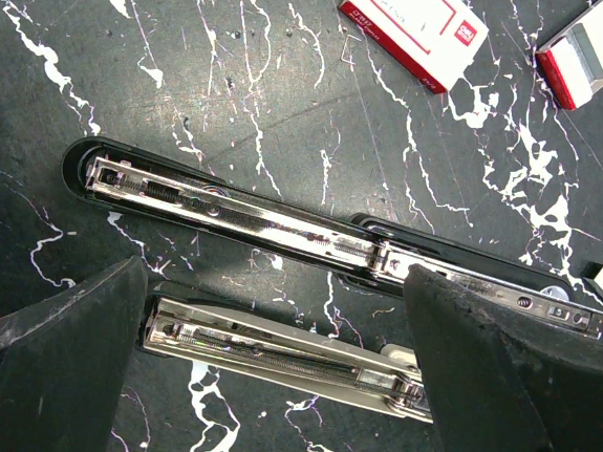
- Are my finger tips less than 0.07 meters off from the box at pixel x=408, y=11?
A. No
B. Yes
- A
